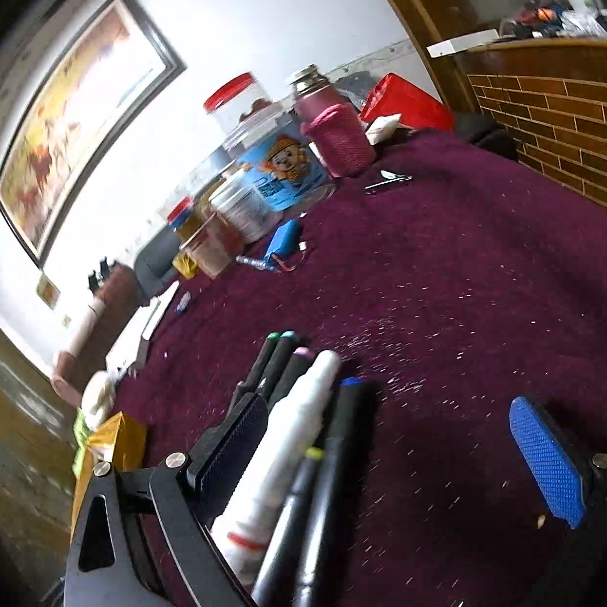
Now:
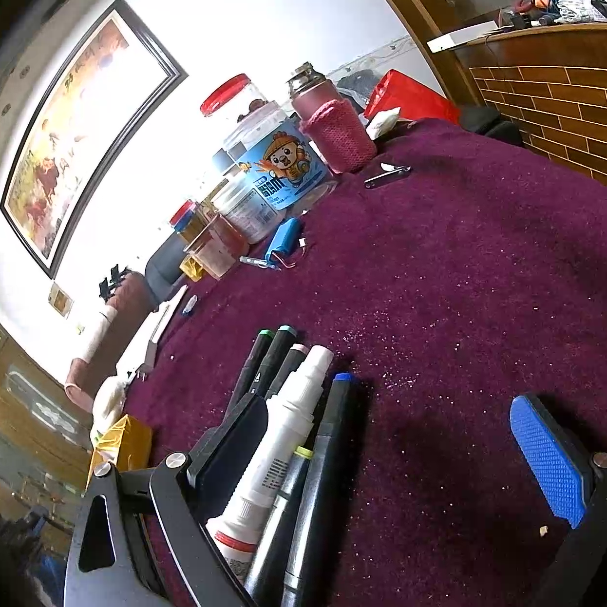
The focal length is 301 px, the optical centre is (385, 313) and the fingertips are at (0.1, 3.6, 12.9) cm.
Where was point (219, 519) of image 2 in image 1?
[226, 519]
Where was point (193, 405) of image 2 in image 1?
[189, 404]
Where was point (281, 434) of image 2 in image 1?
[291, 436]
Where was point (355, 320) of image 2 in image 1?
[359, 326]
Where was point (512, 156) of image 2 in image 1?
[511, 172]
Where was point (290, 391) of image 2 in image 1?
[299, 395]
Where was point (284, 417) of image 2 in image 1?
[293, 420]
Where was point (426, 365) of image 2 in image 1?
[430, 371]
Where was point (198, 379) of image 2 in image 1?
[194, 377]
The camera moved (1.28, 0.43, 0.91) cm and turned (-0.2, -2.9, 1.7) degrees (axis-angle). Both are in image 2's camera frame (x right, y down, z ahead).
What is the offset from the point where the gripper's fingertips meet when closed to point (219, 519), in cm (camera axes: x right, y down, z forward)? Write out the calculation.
Match in image 1: (226, 519)
Lens distortion: too large to triangulate
Depth by eye ≈ 11.4 cm
Right of the camera ≈ -8.9 cm
Down from the camera ≈ 11.0 cm
Offset = (right, down, depth) - fingertips = (-8.9, 11.0, 11.4) - (0.1, 3.6, 12.9) = (-9.0, 7.4, -1.5) cm
Would closing now pinch that exact spot? no
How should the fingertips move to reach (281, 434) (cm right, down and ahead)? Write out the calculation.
Match in image 1: (291, 436)
Lens distortion: too large to triangulate
Depth by eye ≈ 14.0 cm
Right of the camera ≈ -5.4 cm
Down from the camera ≈ 6.3 cm
Offset = (right, down, depth) - fingertips = (-5.4, 6.3, 14.0) - (0.1, 3.6, 12.9) = (-5.5, 2.7, 1.1) cm
Would closing now pinch that exact spot? no
